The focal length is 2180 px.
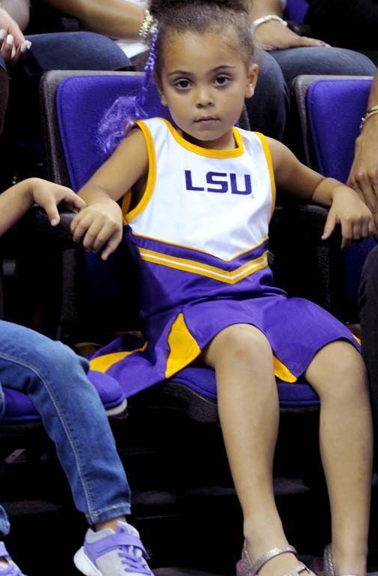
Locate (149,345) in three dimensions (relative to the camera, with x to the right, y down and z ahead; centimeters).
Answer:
(-7, 10, 393)

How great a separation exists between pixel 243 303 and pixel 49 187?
0.41 meters

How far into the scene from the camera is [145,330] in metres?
4.04

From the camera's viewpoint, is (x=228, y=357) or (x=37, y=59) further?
(x=37, y=59)

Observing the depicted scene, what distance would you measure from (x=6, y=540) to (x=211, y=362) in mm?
558

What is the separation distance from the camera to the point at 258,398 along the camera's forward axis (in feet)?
11.3

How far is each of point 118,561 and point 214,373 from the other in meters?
0.47

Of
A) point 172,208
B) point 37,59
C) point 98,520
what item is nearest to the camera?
point 98,520

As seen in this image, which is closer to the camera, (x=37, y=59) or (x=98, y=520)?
(x=98, y=520)

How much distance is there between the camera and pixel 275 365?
3641mm

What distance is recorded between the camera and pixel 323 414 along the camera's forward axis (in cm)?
352

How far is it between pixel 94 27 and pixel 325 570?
219 cm

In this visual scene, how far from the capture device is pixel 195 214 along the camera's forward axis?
4.01 meters

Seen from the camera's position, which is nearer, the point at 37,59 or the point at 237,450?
the point at 237,450

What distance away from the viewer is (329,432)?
137 inches

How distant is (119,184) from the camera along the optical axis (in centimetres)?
400

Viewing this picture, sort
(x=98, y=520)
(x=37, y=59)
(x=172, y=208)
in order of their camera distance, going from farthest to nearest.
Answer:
1. (x=37, y=59)
2. (x=172, y=208)
3. (x=98, y=520)

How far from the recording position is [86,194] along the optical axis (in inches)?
154

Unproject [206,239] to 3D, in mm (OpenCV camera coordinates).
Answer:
(31, -89, 3971)

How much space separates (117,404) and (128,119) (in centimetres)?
101

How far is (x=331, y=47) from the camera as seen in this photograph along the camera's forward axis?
17.6ft

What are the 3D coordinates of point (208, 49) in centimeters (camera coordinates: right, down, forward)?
(4, -44, 401)

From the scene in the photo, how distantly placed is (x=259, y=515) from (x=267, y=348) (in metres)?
0.36
